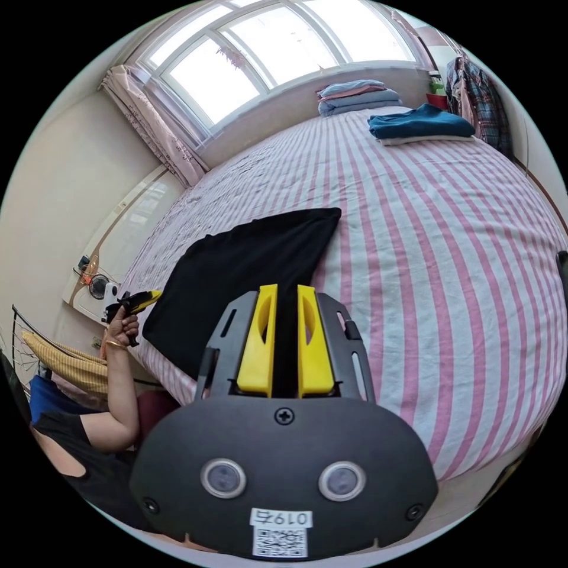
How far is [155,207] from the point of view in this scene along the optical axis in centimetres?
202.9

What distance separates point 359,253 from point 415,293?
5.01 inches

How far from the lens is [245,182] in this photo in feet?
2.970

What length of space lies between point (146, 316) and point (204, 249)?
544 millimetres

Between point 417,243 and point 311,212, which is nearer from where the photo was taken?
point 417,243

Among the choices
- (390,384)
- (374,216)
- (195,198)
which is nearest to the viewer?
(390,384)

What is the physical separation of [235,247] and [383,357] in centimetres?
49.5

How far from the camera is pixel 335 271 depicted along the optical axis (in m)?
0.309

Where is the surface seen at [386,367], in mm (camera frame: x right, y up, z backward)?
(136, -106, -192)

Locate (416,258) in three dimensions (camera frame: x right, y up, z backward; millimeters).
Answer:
(225, 55, -236)

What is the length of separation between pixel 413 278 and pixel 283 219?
1.112ft

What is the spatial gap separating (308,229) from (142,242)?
2.776 metres

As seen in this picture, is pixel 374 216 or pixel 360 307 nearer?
pixel 360 307

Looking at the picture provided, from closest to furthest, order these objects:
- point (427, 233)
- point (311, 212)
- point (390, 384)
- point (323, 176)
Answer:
point (390, 384), point (427, 233), point (311, 212), point (323, 176)

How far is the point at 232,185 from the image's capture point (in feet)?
3.370

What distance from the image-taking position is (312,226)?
0.360 m

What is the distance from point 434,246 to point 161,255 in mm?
1607

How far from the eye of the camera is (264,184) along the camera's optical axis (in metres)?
0.733

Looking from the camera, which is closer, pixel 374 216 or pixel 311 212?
pixel 374 216

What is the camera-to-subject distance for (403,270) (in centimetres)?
24.3

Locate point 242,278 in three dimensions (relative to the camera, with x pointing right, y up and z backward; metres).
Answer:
(-0.113, 0.029, -0.410)

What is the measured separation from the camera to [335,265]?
314 millimetres

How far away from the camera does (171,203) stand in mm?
2265
